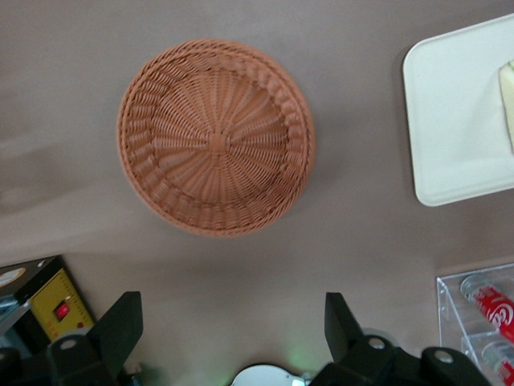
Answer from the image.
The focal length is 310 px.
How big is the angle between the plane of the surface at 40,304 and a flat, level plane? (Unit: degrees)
88°.
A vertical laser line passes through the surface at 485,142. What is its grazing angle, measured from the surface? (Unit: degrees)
90°.
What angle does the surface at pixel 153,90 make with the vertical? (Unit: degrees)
31°.
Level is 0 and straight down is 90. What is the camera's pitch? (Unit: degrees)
69°.
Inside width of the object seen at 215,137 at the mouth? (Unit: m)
0.27m.
